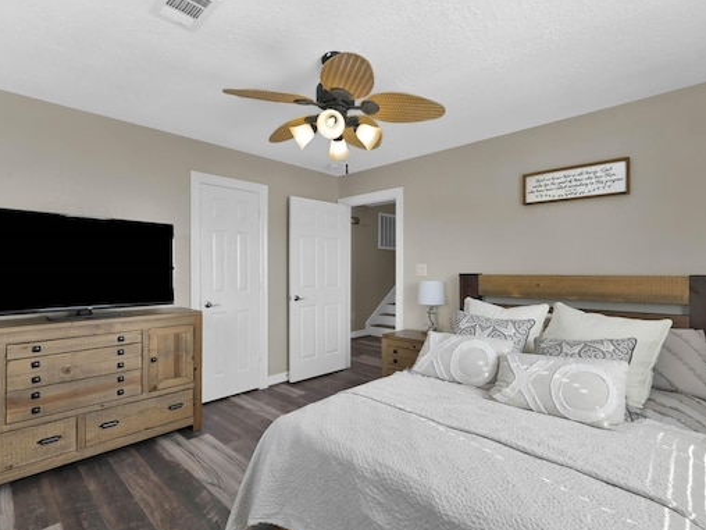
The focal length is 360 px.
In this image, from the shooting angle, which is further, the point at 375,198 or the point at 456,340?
the point at 375,198

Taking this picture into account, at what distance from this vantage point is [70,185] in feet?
9.31

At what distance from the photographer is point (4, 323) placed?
97.6 inches

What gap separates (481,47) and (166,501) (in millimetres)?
3033

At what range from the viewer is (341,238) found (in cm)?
459

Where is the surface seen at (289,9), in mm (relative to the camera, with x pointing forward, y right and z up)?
(1697, -284, 1168)

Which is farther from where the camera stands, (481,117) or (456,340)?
(481,117)

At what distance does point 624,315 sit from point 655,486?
1.67 meters

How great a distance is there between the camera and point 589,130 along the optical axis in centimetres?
267

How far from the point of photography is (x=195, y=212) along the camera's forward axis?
3.45m

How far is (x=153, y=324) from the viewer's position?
2763 mm

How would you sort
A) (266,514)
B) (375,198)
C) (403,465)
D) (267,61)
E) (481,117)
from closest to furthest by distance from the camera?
(403,465), (266,514), (267,61), (481,117), (375,198)

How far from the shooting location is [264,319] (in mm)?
3936

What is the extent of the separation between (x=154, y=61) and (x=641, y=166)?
3.20 metres

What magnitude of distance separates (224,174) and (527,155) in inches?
111

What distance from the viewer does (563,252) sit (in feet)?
9.15

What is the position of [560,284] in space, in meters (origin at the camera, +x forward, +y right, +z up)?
(2.72, 1.61, -0.15)

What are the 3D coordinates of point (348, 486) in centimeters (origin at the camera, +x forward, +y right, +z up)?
(136, -1, -83)

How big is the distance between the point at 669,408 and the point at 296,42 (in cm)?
265

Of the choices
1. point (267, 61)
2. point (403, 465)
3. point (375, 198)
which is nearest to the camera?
point (403, 465)

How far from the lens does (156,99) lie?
2.69 m

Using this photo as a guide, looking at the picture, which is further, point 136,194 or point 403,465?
point 136,194

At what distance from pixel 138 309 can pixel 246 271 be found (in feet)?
3.37
